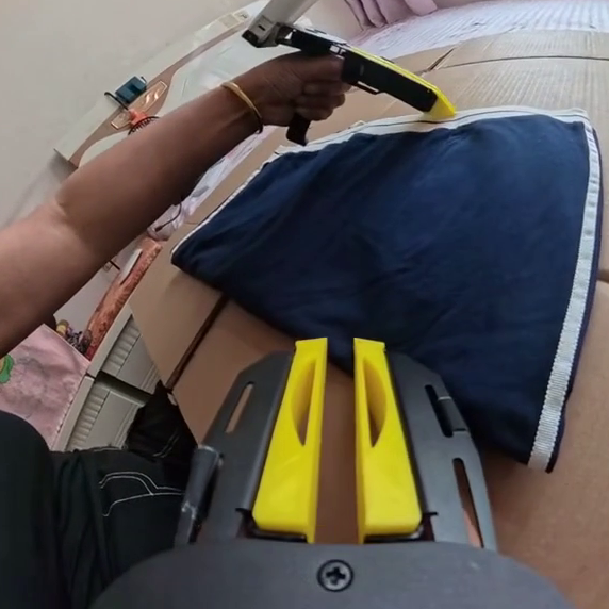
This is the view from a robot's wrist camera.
Q1. Estimate the real-world distance between the spot at pixel column 587, row 269 and the spot at pixel column 439, row 345. Use cm. Don't use digits.
A1. thirteen centimetres

Q2. Depth of the spot at pixel column 544, row 391 from the viewer? Use cm. Don't use digits.
A2. fourteen centimetres

Q3. What's nearer the camera in this picture, the spot at pixel column 587, row 269 or the spot at pixel column 488, row 269?
A3. the spot at pixel column 587, row 269

Q4. how far is it the spot at pixel column 387, row 232 to the spot at pixel column 595, row 310
Use cm. Don't use digits.
A4. twenty-two centimetres

Q5. How far off is the spot at pixel column 439, row 345 from whoever took this picture? Use cm. Don't use digits.
A5. twenty-one centimetres

Q6. what is distance between the spot at pixel column 544, row 391 and the spot at pixel column 488, row 269
Use cm. Don't use digits.
A6. eleven centimetres

Q7. Give the depth of the spot at pixel column 387, row 232 relative to the camera. Use cm. Don't use digits.
A7. thirty-two centimetres

